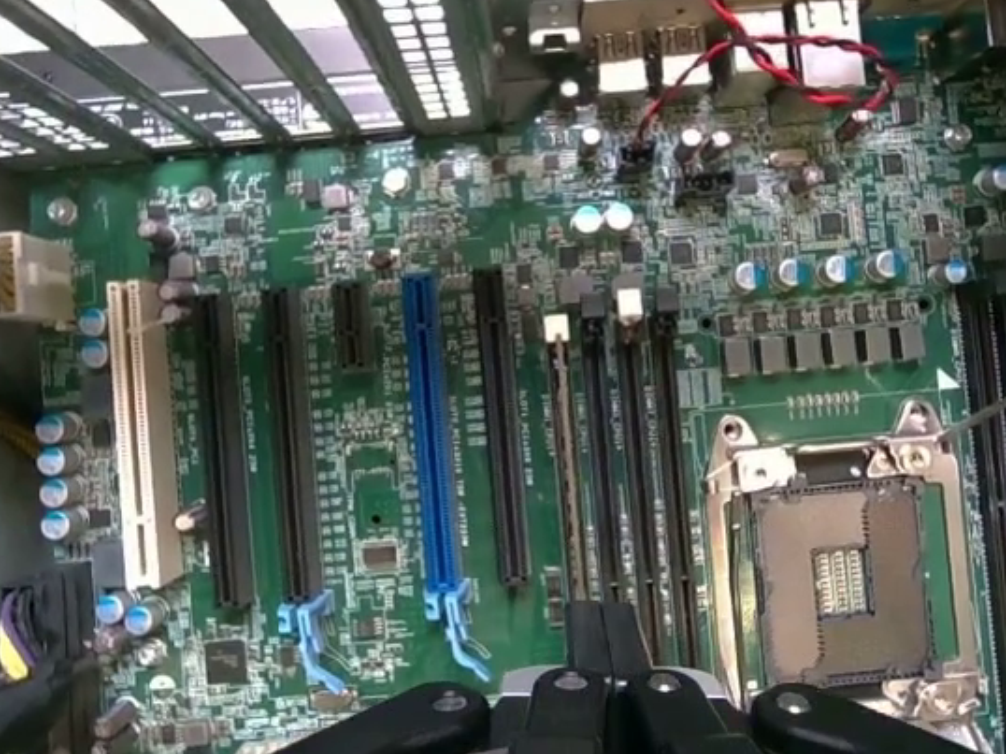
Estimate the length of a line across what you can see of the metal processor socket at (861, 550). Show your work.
Actual span ≈ 7.7 cm
Opposite edges: (710, 563), (965, 542)
Apparent span = √((965 − 710)² + (563 − 542)²) = 256 px
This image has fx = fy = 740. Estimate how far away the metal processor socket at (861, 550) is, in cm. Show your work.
Distance = focal length × actual span / apparent span = 740 × 7.7 / 256 = 22.3 cm
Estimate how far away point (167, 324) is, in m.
0.210
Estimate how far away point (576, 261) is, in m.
0.221
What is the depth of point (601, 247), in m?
0.222
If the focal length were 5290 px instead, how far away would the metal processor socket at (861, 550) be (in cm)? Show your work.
Distance = focal length × actual span / apparent span = 5290 × 7.7 / 256 = 159.1 cm
